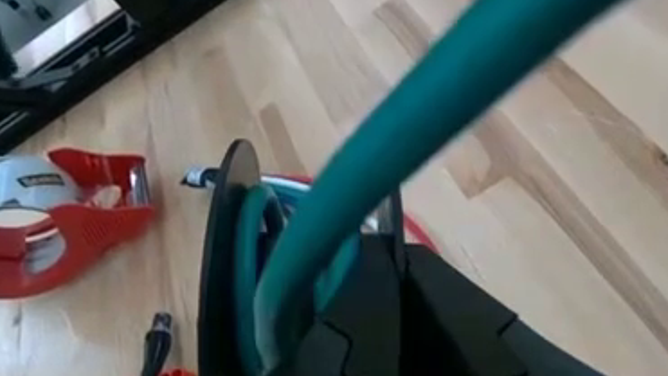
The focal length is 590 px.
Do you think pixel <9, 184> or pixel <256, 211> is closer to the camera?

pixel <256, 211>

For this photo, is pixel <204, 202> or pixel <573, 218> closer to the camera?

pixel <573, 218>

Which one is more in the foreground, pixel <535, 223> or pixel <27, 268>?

pixel <535, 223>

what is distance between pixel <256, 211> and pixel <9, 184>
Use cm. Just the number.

31.0

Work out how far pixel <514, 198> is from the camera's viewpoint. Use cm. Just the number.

29.3

